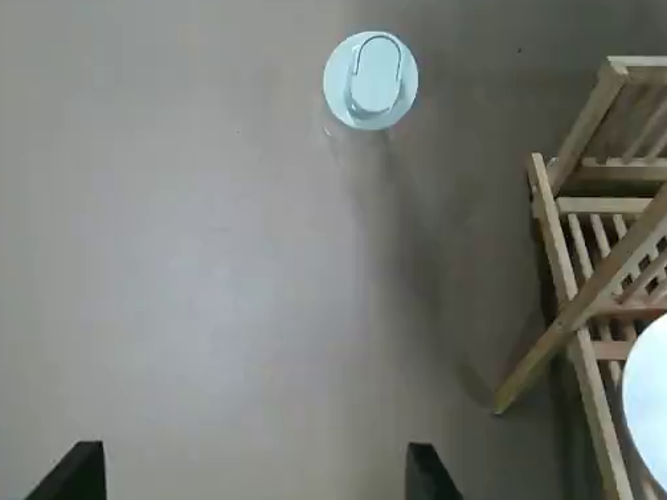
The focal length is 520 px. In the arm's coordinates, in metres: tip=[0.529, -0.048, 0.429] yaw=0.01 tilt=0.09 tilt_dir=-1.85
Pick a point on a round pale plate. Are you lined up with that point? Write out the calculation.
Round pale plate: at (663, 389)
Where the gripper would land: (294, 248)
Offset right in the image ≈ 0.304 m
Offset up in the image ≈ -0.090 m
Image right, in the arm's axes = (cos(yaw), sin(yaw)) = (cos(0.01), sin(0.01)) = (1.000, 0.010)
Image up, in the arm's axes = (-sin(yaw), cos(yaw)) = (-0.010, 1.000)
Move = offset right × image right + offset up × image up = 0.304 × (1.000, 0.010) + (-0.090) × (-0.010, 1.000) = (0.305, -0.087) m
Target = tip + move = (0.529, -0.048) + (0.305, -0.087) = (0.834, -0.135) m
Distance to move = √(0.305² + (-0.087)²) = 0.317 m
Lined up (within 0.02 m)? 0.317 ≥ 0.02, so no
